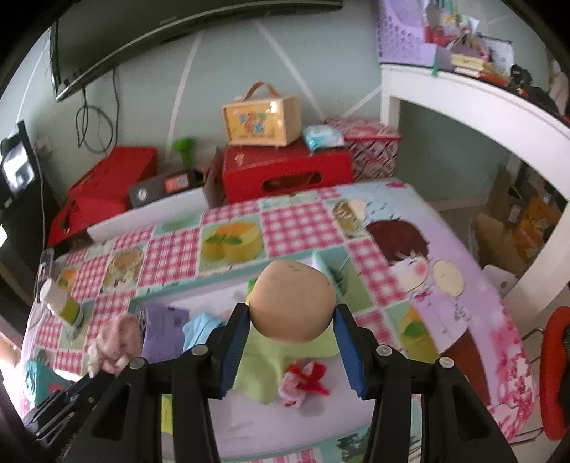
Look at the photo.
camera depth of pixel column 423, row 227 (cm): 34.3
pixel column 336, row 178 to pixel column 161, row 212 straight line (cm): 45.3
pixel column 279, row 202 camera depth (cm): 43.9
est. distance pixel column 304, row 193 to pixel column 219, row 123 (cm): 43.7
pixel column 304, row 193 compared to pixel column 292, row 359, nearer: pixel column 292, row 359
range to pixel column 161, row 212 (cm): 46.6
